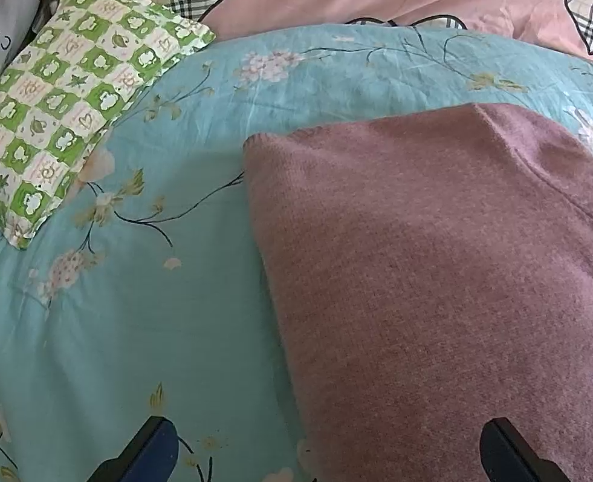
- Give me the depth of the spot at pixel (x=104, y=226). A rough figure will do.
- 32 centimetres
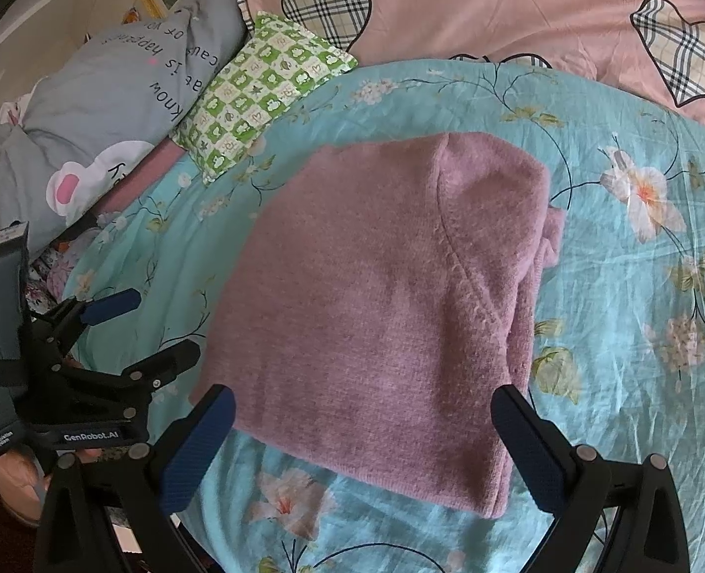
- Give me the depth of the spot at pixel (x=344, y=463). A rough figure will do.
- 14 centimetres
